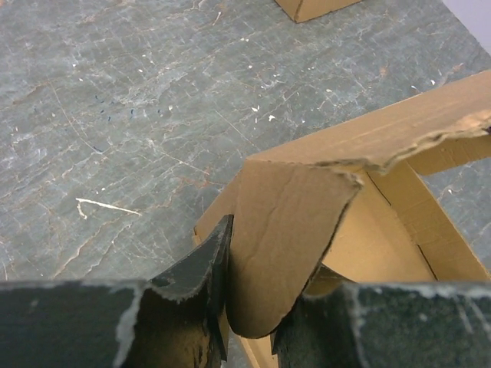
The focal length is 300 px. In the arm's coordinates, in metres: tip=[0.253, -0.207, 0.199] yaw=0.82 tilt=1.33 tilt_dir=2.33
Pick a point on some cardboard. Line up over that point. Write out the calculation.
Cardboard: at (302, 11)
Where the gripper would land: (208, 276)
Gap right in the image ≈ 0.124 m
Gap up in the image ≈ 0.403 m
Image right, in the arm's axes = (cos(yaw), sin(yaw)) = (cos(0.82), sin(0.82)) = (0.682, 0.731)
Image up, in the arm's axes = (-sin(yaw), cos(yaw)) = (-0.731, 0.682)
Move = gap right × image right + gap up × image up = 0.124 × (0.682, 0.731) + 0.403 × (-0.731, 0.682) = (-0.210, 0.365) m
Goal = tip + move = (0.253, -0.207) + (-0.210, 0.365) = (0.043, 0.158) m
Length of the move = √((-0.210)² + 0.365²) = 0.421 m
Lined up before moving (within 0.02 m)? 0.421 ≥ 0.02, so no
